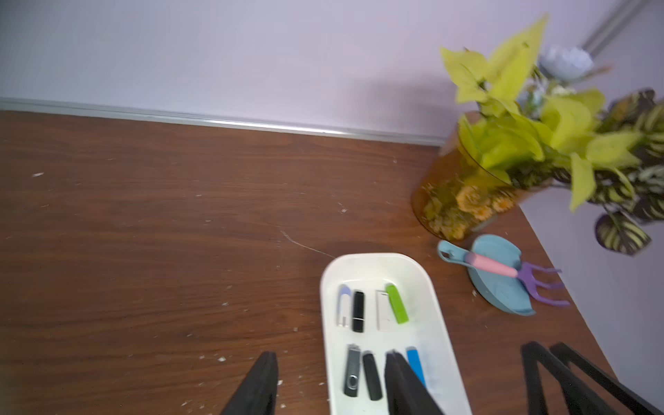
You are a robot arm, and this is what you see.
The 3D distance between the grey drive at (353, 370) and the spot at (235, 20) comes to 53.7cm.
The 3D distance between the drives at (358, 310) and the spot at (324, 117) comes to 40.9cm.
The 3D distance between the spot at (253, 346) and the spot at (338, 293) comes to 13.7cm.
